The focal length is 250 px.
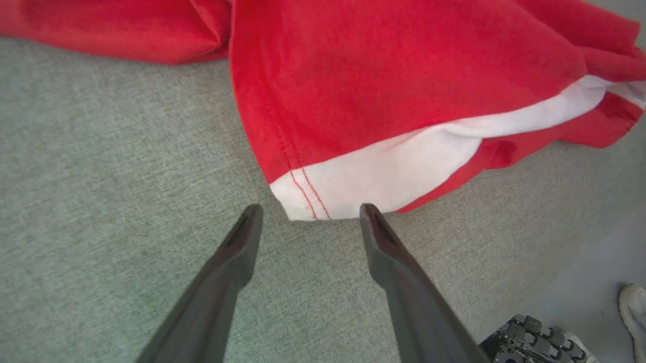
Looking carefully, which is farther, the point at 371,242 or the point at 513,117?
the point at 513,117

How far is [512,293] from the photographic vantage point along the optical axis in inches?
6.33

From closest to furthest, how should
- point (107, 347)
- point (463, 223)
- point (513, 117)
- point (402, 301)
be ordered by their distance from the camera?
1. point (402, 301)
2. point (107, 347)
3. point (513, 117)
4. point (463, 223)

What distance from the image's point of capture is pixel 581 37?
0.427ft

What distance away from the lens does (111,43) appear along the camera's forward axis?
0.325 feet

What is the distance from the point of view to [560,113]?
13.1 cm

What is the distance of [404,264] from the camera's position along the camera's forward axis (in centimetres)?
7.3

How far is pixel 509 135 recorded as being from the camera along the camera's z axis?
13.0 cm

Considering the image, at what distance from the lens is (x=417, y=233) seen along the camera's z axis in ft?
0.456

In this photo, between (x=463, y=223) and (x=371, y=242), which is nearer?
(x=371, y=242)

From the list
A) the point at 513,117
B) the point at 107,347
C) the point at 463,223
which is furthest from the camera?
the point at 463,223

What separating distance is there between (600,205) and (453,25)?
0.203m

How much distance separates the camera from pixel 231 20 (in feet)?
0.340

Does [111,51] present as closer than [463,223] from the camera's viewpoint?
Yes

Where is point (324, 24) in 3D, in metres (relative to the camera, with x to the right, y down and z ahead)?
(0.001, -0.065, 0.104)

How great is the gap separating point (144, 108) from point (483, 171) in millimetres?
189

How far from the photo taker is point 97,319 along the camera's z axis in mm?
99

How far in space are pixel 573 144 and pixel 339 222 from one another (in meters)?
0.193

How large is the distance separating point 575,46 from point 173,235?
8.77 inches

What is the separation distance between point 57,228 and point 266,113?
0.100 meters

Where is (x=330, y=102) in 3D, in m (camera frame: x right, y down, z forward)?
(0.004, -0.034, 0.116)

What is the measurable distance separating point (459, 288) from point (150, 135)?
0.186 m

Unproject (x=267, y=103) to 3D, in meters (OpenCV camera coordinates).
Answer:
(-0.025, -0.034, 0.115)
